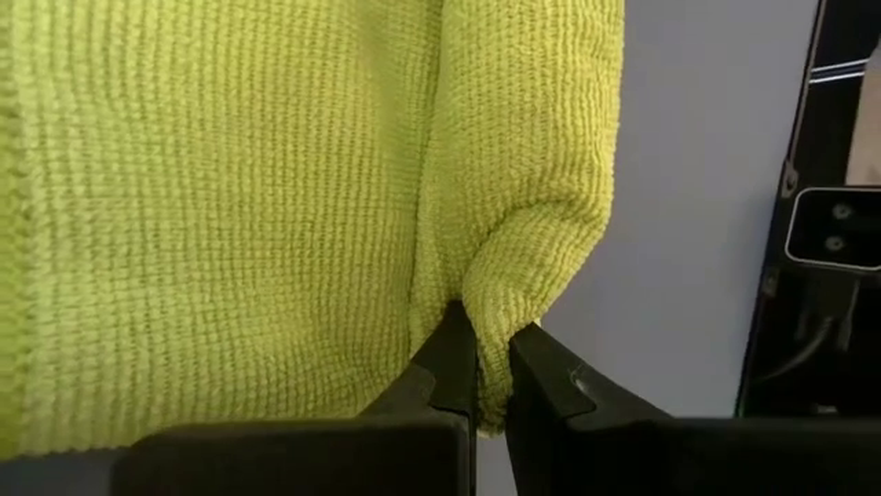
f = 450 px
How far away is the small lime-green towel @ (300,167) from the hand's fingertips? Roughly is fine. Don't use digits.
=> two inches
